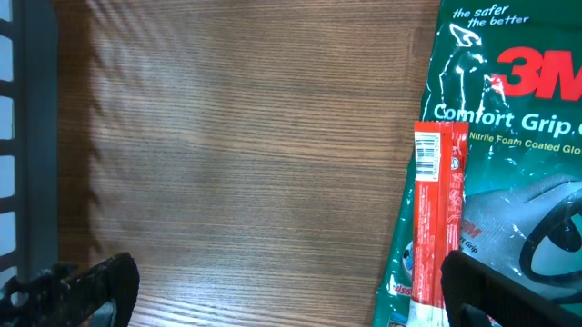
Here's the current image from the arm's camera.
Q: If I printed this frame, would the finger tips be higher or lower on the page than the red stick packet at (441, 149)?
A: In the frame, the finger tips appear lower than the red stick packet at (441, 149).
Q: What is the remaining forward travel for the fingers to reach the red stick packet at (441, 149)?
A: 10.4 centimeters forward.
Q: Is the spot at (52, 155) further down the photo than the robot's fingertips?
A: No.
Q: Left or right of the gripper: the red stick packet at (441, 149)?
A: Going by the photo, right.
